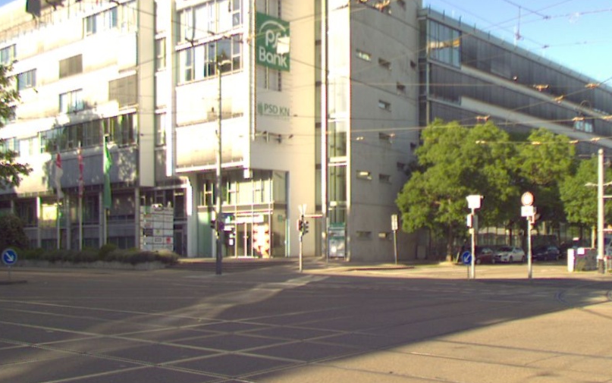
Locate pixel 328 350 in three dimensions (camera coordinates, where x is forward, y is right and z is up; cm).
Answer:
(1042, 32, -216)

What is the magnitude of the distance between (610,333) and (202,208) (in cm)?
5081

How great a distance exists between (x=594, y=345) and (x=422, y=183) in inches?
1762

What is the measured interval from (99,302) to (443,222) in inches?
1707

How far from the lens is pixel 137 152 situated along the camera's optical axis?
211ft

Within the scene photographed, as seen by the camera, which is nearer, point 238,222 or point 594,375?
point 594,375

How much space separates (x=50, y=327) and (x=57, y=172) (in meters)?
48.6

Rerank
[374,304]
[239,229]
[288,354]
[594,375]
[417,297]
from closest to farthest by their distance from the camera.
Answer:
[594,375] → [288,354] → [374,304] → [417,297] → [239,229]

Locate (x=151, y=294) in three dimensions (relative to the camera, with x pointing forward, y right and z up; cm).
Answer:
(2211, -457, -297)

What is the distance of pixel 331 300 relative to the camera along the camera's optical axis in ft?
64.9

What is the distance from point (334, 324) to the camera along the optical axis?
13775 mm

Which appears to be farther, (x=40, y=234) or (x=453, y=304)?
(x=40, y=234)

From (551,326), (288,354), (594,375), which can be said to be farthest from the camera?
(551,326)

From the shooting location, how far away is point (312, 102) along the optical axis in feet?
196

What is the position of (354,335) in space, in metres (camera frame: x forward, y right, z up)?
(12.05, 0.78, -2.25)

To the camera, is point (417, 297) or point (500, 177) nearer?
point (417, 297)

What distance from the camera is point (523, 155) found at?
64.8 m

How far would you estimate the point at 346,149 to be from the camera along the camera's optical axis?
54527mm

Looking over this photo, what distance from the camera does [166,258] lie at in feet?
166

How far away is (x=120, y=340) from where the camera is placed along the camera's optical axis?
1138 centimetres

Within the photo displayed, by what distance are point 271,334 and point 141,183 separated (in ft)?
179

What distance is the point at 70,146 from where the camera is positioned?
233 feet

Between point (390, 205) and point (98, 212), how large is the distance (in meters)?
27.0
